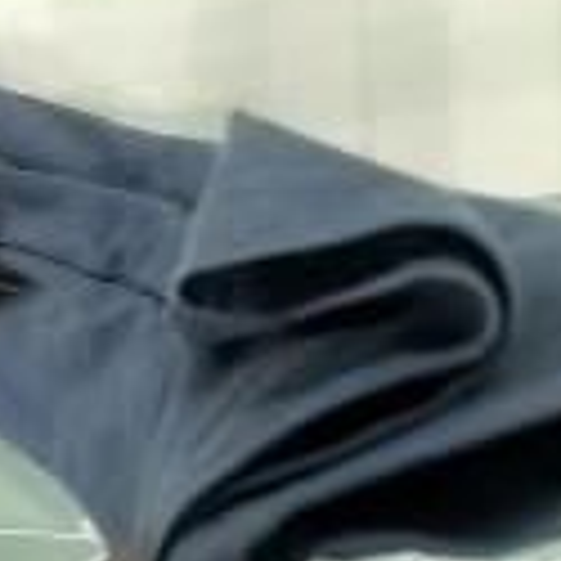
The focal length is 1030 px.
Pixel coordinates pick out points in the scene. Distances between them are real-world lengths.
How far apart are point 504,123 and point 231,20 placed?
0.132 metres

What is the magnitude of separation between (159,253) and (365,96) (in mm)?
105

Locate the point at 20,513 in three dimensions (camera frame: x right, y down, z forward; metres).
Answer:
(-0.121, 0.109, 0.467)

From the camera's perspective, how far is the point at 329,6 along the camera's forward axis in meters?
0.439

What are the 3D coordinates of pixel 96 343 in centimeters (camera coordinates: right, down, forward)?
(-8.0, 2.7, 44.4)

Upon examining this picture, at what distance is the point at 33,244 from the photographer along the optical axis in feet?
1.524

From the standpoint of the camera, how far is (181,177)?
1.469 ft

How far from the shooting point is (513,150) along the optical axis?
398 mm

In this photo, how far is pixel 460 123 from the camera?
408 millimetres

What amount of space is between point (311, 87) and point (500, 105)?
0.259ft

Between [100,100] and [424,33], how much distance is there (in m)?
0.155

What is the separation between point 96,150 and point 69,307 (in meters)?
0.074

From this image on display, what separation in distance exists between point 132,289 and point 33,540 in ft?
0.423

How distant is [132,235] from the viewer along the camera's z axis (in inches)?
17.51

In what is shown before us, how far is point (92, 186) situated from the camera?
46.0 centimetres

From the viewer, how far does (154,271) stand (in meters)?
0.433

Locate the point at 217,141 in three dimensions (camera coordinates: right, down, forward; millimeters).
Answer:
(-27, -60, 451)

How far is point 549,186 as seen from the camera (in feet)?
1.280
